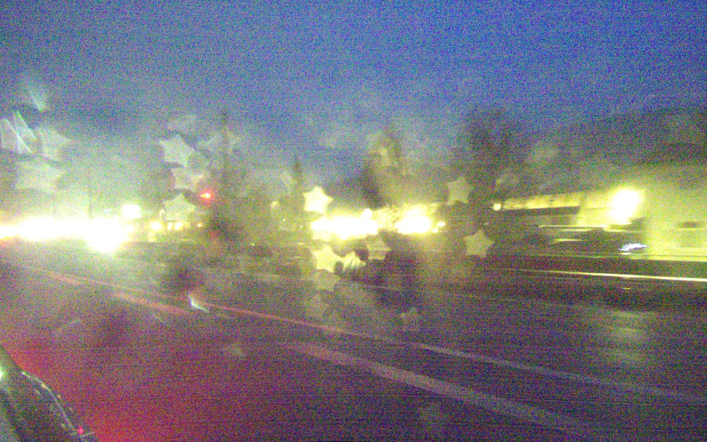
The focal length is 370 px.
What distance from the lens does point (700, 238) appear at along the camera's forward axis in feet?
86.8

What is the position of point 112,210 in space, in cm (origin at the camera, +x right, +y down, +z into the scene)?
(-3370, -134, 5265)

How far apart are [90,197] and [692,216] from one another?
214 ft

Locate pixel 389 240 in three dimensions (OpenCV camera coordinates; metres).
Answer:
(5.59, 2.74, 49.83)

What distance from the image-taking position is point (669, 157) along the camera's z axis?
89.0 ft

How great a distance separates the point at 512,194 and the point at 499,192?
5.27 feet

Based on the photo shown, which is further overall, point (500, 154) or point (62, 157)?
point (500, 154)

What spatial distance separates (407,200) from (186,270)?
40.0 m

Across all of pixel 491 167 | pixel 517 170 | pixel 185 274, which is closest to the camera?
pixel 185 274

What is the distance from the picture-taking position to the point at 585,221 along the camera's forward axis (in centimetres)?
5698

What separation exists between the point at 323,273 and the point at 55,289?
22.7 ft

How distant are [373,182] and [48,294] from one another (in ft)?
148

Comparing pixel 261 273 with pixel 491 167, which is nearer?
pixel 261 273

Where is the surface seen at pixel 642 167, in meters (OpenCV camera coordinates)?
(22.36, -3.87, 27.91)

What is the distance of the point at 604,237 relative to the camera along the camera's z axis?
1523 inches

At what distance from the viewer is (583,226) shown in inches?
1969

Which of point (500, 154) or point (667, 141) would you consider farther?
point (500, 154)

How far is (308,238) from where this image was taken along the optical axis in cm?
6363

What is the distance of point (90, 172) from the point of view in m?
51.0

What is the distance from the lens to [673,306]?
6.57 m

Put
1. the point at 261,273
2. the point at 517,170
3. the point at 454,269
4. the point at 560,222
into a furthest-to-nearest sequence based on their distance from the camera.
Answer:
1. the point at 560,222
2. the point at 517,170
3. the point at 261,273
4. the point at 454,269

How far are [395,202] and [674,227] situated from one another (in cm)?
2885

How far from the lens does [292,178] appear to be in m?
64.8
